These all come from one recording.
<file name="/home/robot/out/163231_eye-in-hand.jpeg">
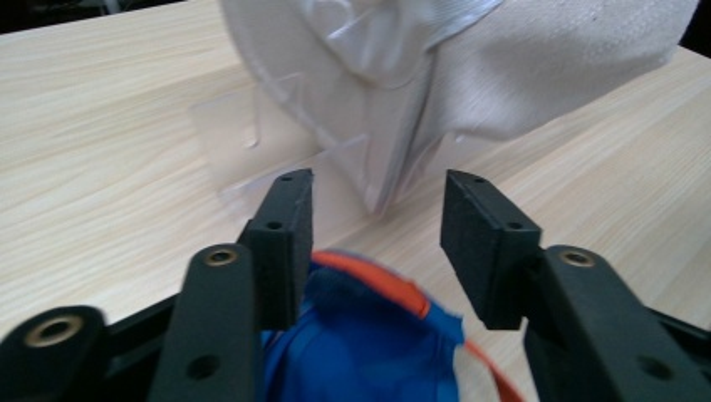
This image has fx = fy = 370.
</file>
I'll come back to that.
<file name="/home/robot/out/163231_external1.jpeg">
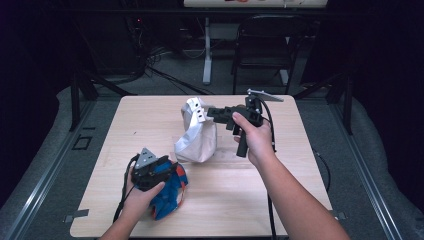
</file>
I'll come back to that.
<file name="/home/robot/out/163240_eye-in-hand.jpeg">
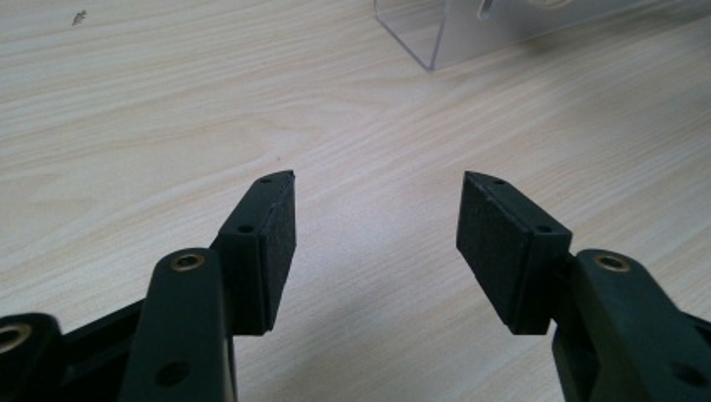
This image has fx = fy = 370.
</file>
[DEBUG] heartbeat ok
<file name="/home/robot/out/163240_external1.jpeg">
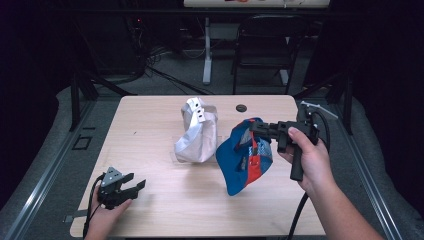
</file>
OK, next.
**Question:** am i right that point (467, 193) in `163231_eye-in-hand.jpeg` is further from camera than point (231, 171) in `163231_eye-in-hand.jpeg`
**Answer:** No.

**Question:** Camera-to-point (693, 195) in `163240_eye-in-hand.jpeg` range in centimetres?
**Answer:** 17.6 cm.

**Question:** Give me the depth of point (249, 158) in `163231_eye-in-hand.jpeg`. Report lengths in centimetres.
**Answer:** 23.1 cm.

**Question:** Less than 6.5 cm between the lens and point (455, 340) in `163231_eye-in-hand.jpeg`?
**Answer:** No.

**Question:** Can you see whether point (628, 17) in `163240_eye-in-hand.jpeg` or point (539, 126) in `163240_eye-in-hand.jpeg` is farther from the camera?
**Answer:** Point (628, 17) in `163240_eye-in-hand.jpeg`.

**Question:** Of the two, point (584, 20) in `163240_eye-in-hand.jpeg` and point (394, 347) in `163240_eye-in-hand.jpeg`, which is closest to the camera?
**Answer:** Point (394, 347) in `163240_eye-in-hand.jpeg`.

